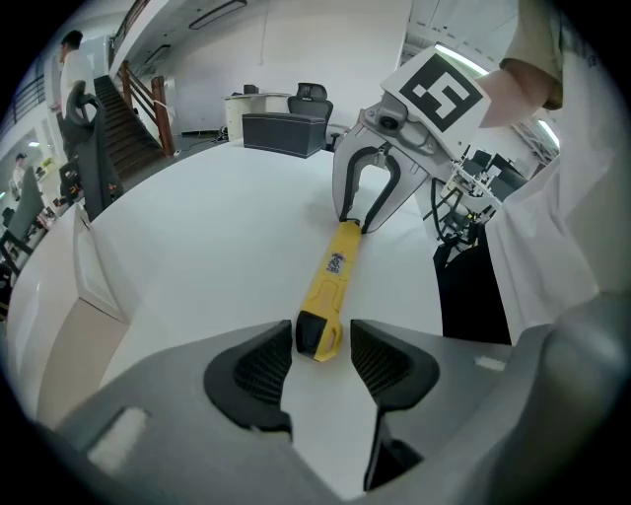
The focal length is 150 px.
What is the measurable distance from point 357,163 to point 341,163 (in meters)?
0.02

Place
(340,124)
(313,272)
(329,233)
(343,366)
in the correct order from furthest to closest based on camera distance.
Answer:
(340,124)
(329,233)
(313,272)
(343,366)

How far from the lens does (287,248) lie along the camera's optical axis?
6.09 inches

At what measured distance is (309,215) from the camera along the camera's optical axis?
7.70 inches

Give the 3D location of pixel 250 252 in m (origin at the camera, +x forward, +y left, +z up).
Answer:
(0.144, 0.067, -0.004)

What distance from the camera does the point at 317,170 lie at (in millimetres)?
302

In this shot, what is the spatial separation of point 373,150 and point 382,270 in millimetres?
133

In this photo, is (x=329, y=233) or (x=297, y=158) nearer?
(x=329, y=233)

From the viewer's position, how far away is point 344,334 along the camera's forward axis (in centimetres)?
10.6

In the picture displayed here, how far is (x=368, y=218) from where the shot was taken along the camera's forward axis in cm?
17.0

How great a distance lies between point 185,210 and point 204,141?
3.32 meters

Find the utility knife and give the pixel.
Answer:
(333, 276)

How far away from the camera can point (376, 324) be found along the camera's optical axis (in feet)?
0.33

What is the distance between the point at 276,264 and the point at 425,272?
0.17 m

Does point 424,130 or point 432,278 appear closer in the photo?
point 424,130

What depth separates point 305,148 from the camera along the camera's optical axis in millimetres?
320

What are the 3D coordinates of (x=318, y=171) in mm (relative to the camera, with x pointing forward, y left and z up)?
(299, -4, 167)

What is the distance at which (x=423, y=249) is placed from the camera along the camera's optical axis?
18.7cm
